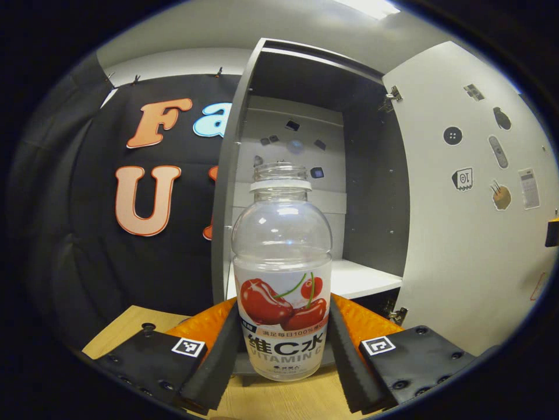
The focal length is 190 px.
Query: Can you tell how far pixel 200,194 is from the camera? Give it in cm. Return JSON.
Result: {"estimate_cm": 60.0}
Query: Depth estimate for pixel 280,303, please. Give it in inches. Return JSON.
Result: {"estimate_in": 3.6}
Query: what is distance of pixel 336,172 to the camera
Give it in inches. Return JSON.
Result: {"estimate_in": 21.3}
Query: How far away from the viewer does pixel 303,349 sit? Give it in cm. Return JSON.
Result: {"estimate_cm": 9.5}
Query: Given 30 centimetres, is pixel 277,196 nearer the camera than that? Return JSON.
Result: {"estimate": true}
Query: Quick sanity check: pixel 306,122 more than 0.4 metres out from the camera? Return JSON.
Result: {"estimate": true}
